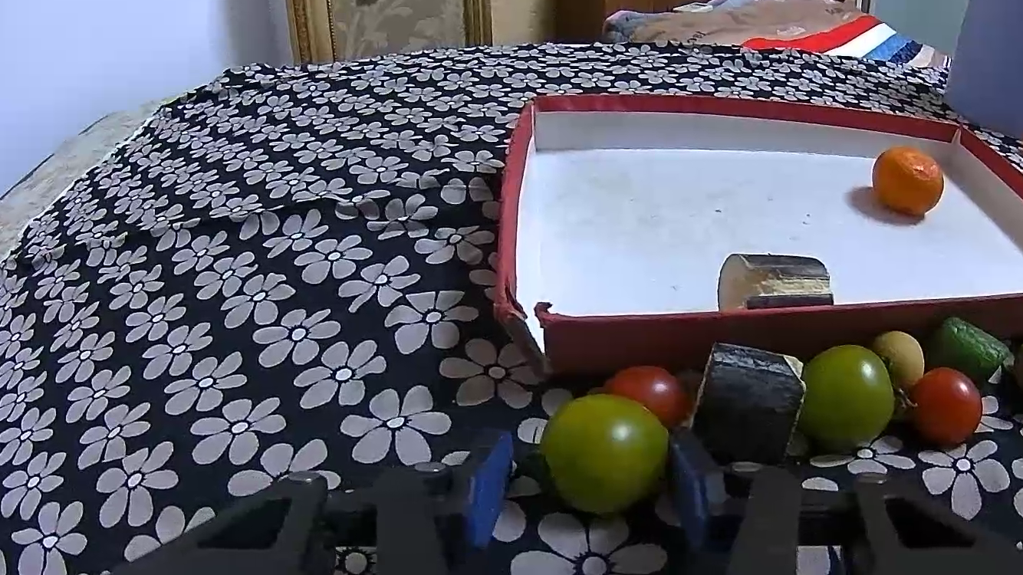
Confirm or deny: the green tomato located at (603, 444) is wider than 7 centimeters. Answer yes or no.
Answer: No.
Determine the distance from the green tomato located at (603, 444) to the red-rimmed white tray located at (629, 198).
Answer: distance from the green tomato located at (603, 444) to the red-rimmed white tray located at (629, 198) is roughly 19.0 centimeters
